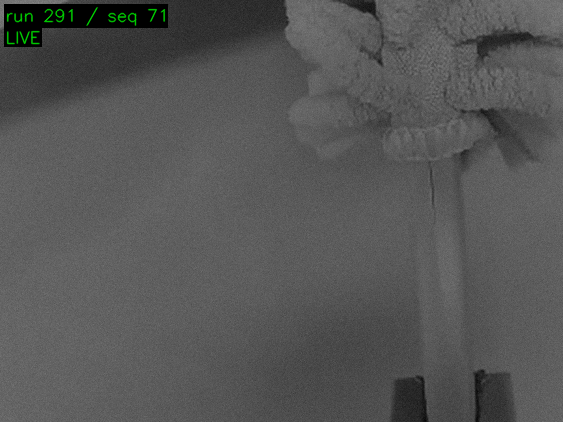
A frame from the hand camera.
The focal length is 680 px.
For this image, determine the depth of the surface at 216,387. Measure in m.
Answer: 0.364
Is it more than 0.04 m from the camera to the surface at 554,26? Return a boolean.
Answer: true
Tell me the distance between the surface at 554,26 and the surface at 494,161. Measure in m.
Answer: 0.244
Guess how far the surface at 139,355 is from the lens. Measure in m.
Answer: 0.370
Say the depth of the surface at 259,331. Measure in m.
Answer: 0.360
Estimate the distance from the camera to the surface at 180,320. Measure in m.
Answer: 0.366
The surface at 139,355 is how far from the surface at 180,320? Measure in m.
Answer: 0.033
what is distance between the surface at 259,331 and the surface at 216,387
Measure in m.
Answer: 0.041
